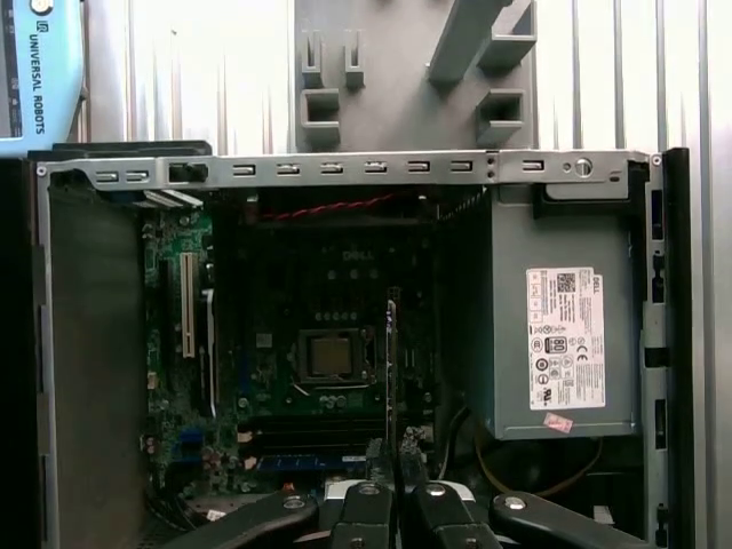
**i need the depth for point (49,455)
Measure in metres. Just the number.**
0.233

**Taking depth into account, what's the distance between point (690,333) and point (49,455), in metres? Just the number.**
0.340

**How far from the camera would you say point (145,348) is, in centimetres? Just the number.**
38.3

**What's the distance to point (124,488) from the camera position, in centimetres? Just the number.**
34.3

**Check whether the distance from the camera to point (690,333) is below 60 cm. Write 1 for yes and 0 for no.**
1

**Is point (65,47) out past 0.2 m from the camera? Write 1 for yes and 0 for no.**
1

